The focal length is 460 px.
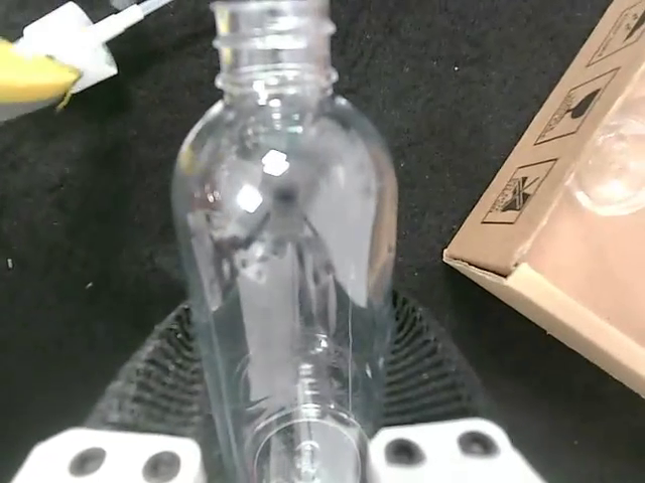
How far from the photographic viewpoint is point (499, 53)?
0.155 meters

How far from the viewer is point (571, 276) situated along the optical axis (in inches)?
6.32

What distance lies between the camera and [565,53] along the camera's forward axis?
0.156 meters

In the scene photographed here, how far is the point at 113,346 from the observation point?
159 millimetres

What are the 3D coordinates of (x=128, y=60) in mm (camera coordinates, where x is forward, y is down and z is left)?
(152, -58, 62)

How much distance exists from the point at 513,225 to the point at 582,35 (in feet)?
0.267

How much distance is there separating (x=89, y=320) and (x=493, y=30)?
0.554 ft

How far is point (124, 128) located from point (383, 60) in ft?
0.293

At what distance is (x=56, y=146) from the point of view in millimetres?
153

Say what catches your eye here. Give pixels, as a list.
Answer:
- clear bottle (286,200)

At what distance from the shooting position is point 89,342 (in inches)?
6.25

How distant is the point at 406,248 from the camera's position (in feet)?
0.521

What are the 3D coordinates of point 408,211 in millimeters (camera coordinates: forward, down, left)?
(158, -8, -32)

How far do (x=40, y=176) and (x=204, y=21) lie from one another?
0.075m

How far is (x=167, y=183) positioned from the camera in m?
0.154
